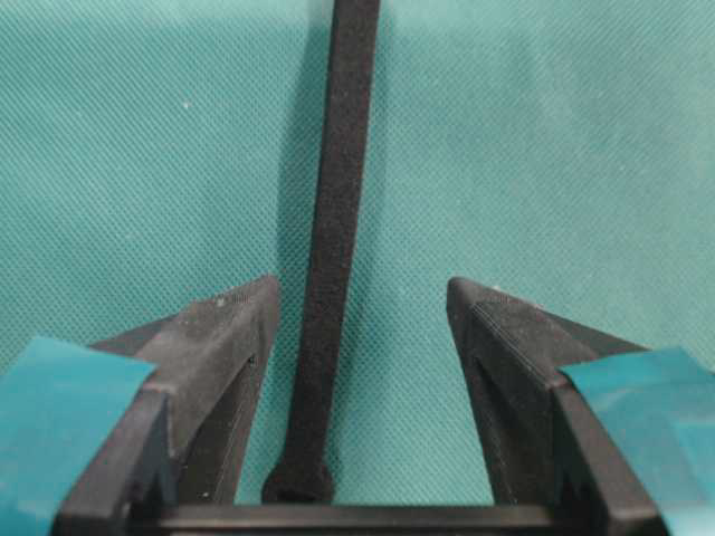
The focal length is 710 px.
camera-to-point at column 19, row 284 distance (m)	0.175
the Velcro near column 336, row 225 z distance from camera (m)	0.170
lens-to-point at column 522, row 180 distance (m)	0.189
